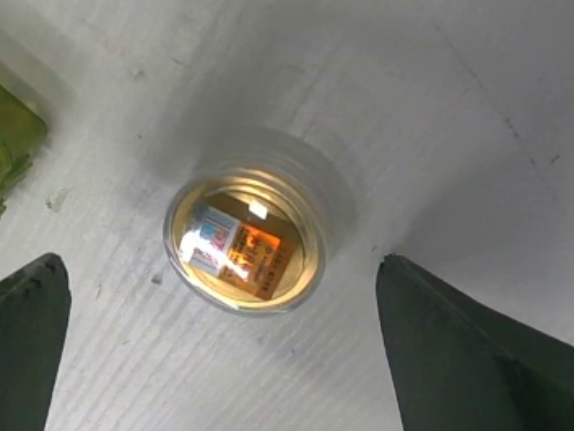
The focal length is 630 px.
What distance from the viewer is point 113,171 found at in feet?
0.532

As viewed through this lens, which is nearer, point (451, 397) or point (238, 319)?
point (451, 397)

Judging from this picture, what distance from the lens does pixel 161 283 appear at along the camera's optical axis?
0.578 feet

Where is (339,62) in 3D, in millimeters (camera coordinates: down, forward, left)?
(-32, 135, -11)

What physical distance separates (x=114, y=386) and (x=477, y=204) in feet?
0.419

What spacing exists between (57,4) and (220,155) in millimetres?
53

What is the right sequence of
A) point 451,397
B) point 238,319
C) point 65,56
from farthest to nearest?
point 238,319
point 65,56
point 451,397

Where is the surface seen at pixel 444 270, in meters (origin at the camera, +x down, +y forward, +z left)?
(0.013, 0.152, -0.037)

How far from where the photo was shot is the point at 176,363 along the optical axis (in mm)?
190

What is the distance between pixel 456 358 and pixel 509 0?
0.221 ft

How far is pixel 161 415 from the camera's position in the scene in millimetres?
203

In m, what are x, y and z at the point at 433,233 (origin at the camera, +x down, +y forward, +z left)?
(0.004, 0.149, -0.033)

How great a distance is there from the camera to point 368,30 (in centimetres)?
13.0

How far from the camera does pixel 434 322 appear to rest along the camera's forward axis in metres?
0.114

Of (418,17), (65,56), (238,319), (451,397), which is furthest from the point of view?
(238,319)

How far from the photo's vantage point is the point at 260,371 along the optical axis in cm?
18.2

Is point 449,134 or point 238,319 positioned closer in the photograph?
point 449,134

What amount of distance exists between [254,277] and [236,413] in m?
0.065

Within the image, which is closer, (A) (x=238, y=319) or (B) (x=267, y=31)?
(B) (x=267, y=31)

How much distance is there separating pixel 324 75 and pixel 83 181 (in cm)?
7.2

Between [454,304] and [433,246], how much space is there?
4.0 centimetres

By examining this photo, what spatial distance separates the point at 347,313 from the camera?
165mm

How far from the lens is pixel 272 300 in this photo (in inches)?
5.94
